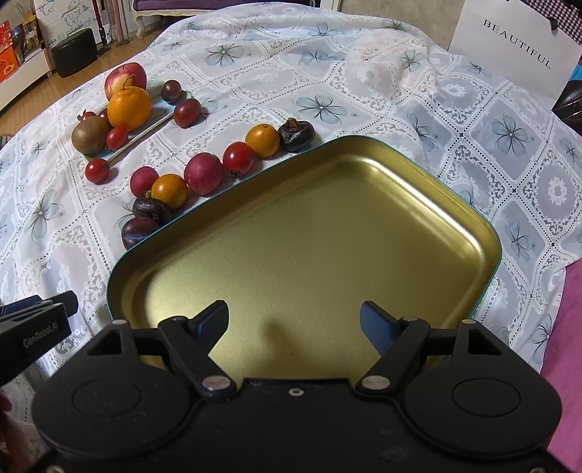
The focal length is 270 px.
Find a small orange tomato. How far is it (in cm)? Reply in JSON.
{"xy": [261, 138], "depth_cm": 27.2}
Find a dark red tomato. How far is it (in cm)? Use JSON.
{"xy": [239, 156], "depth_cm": 26.1}
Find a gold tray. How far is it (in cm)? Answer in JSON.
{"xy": [346, 224], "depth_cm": 25.7}
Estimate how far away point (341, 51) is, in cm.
43.7
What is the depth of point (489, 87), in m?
0.338
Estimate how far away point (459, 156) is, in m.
0.373
